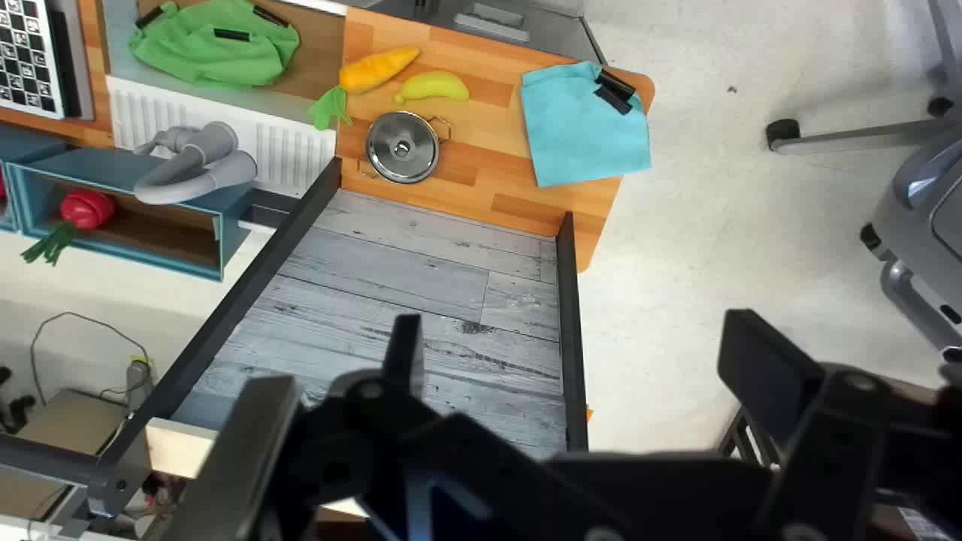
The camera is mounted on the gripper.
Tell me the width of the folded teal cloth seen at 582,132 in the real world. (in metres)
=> 0.145 m.
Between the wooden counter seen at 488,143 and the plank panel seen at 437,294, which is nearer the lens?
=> The plank panel.
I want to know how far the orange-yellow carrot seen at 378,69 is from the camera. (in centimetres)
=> 68.6 cm.
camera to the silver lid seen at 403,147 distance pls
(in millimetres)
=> 750 mm.
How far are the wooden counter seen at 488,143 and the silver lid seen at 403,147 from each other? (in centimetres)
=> 11.7 cm.
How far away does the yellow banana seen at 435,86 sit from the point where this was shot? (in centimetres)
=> 70.0 cm.
